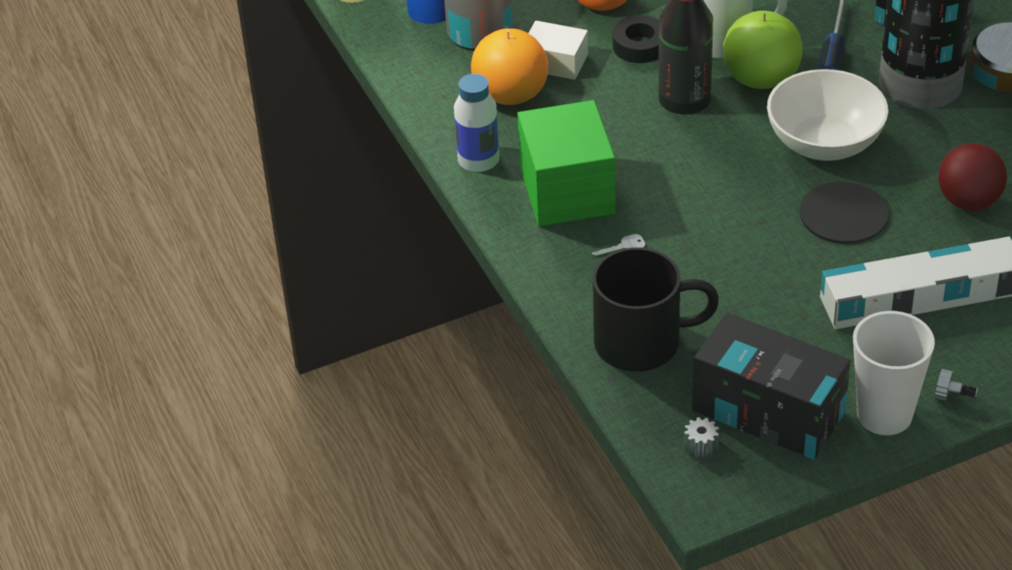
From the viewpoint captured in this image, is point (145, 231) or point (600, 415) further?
point (145, 231)

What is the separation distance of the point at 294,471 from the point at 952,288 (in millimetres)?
1336

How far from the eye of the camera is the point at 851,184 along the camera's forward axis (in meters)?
2.20

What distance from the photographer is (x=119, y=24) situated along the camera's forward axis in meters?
3.92

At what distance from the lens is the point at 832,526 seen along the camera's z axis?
303.2cm

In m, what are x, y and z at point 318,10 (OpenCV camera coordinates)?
(-0.212, -0.311, 2.460)

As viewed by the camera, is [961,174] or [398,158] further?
[398,158]

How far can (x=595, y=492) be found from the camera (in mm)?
3094

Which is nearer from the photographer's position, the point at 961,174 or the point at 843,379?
the point at 843,379

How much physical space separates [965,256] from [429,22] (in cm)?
68.2

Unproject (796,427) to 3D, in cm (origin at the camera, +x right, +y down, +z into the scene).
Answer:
(25.9, 12.7, 193.1)

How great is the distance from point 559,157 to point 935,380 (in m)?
0.43

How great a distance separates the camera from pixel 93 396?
326.6 cm

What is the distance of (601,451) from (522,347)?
239mm

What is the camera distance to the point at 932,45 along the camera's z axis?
2223mm

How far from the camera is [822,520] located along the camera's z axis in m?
3.04

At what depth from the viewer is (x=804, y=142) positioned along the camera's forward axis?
218.6 centimetres
